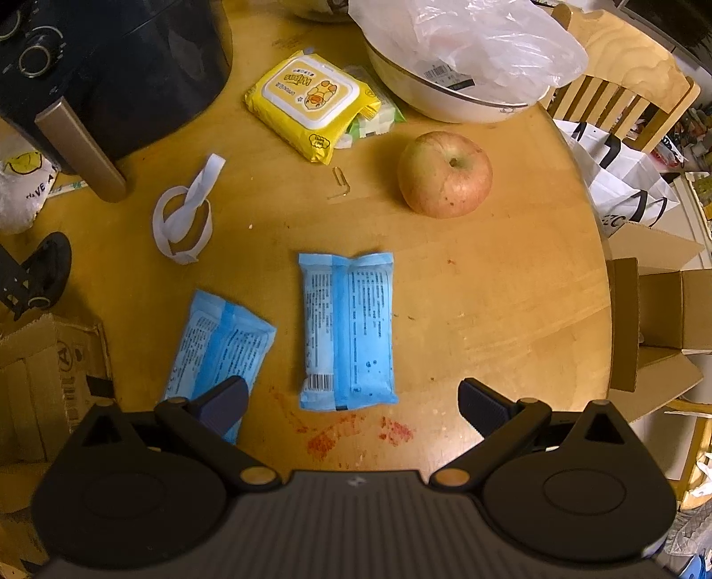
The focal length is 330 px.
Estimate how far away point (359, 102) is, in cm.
24.9
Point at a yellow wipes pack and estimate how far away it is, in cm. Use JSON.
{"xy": [310, 101], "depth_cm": 25.4}
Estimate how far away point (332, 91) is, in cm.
25.0
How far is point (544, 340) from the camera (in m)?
0.276
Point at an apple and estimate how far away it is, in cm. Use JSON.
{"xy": [443, 171], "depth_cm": 22.4}
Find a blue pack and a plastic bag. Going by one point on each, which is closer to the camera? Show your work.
Blue pack: at (347, 294), depth ≈ 25.1 cm
Plastic bag: at (515, 53), depth ≈ 14.4 cm
Depths: 14.4 < 25.1
Closer to the camera: plastic bag
